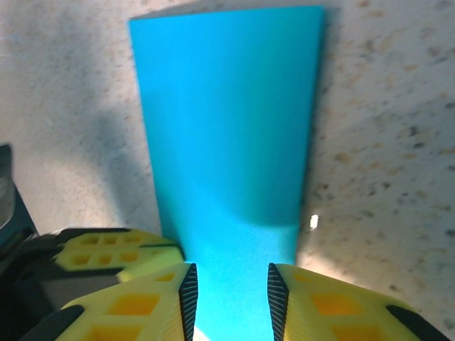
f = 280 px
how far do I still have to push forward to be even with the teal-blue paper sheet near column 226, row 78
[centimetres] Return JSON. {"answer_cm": 3.2}
